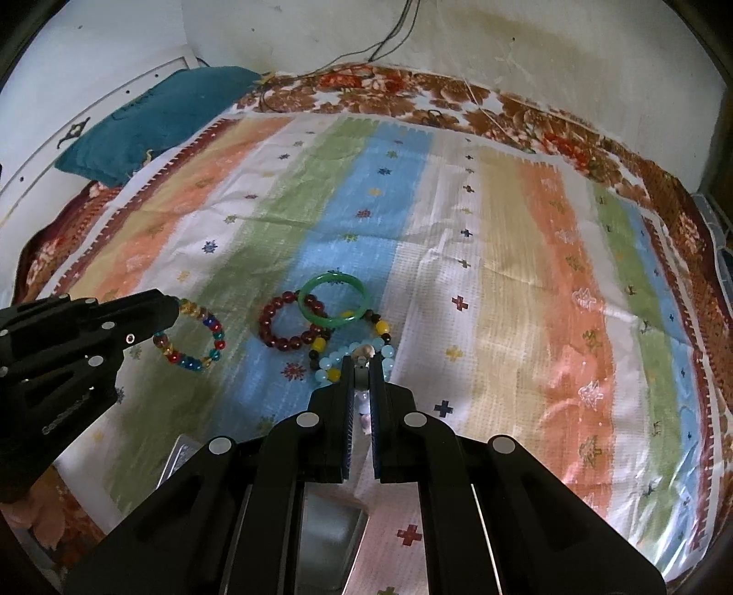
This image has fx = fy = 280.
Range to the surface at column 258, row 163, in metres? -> 0.451 m.
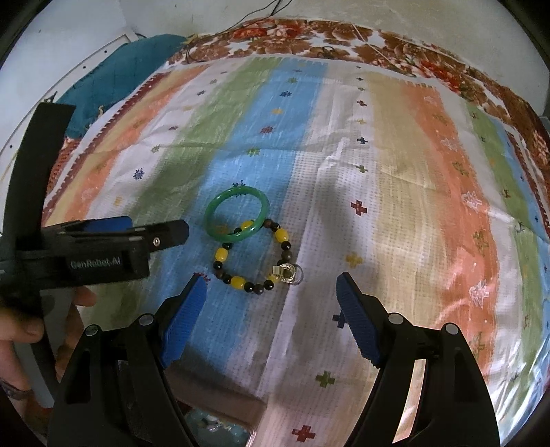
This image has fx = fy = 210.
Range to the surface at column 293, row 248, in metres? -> 0.204 m.
